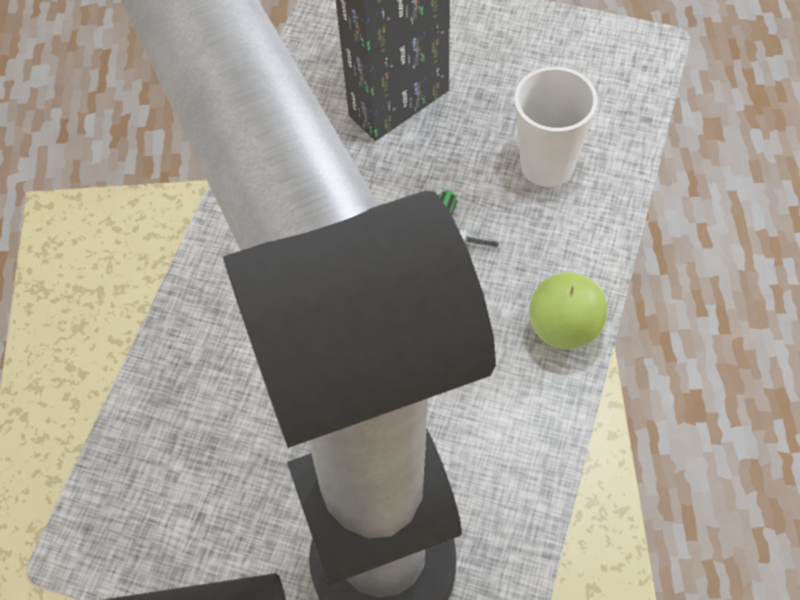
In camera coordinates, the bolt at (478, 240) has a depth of 978 mm.
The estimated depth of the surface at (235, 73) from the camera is 507 mm.
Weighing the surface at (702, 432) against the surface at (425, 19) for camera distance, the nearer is the surface at (425, 19).
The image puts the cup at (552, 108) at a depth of 996 mm.
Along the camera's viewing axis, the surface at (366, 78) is 974 mm out.
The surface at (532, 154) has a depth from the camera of 974 mm.
